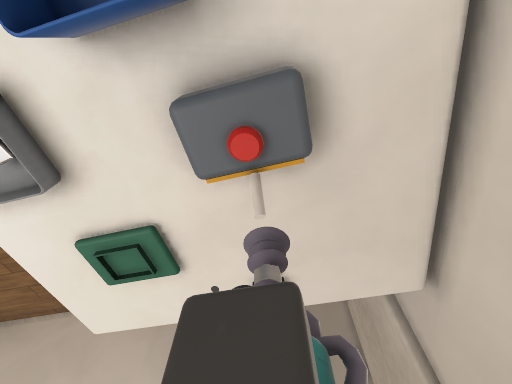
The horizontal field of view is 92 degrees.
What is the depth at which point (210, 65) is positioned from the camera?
254 millimetres

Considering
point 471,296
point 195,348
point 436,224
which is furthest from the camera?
point 436,224

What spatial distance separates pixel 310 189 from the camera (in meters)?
0.33

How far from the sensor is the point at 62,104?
27.7 cm

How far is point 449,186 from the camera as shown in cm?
33.8

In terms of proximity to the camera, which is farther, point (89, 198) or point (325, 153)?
point (89, 198)

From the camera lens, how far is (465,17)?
23.1cm

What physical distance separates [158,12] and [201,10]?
0.04 metres

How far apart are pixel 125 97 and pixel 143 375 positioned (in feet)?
5.45

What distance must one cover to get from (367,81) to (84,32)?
0.911ft

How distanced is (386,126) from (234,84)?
0.18 m

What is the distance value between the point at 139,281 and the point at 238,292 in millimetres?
441

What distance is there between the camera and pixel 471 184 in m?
0.30

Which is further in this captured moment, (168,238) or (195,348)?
(168,238)

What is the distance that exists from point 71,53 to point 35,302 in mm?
2419

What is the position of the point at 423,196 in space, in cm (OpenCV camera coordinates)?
(22.5, 0.6, 33.3)

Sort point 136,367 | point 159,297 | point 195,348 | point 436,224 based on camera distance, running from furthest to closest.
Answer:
point 136,367 > point 159,297 > point 436,224 > point 195,348

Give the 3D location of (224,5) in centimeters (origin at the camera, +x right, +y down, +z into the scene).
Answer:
(-2.9, -17.2, 22.8)

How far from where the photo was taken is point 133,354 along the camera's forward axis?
59.31 inches

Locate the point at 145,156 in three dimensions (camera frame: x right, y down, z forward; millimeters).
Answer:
(-138, -44, 309)

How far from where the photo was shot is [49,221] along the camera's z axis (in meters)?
0.37

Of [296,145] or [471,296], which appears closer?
[296,145]

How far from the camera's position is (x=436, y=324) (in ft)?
1.51
